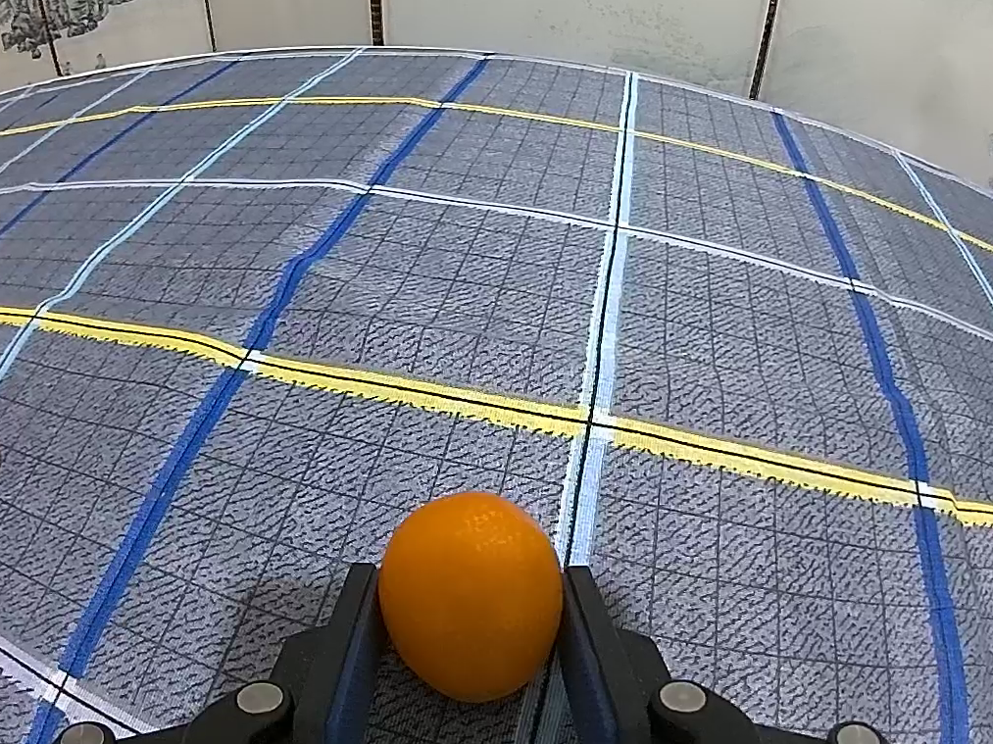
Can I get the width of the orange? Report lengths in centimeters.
about 3.3 centimetres
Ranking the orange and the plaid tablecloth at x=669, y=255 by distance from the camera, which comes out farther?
the plaid tablecloth
